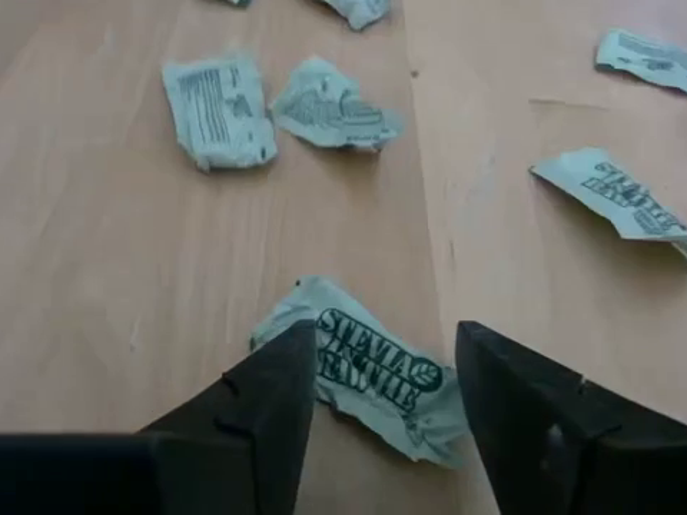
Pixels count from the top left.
The surface at 684,75 is at a depth of 0.203 meters.
The surface at 331,303 lies at roughly 0.110 meters from the camera.
Compared with the surface at 659,205, the surface at 412,85 is farther from the lens by 0.032 meters.
From the lens, the surface at 510,489 is about 0.080 meters away.
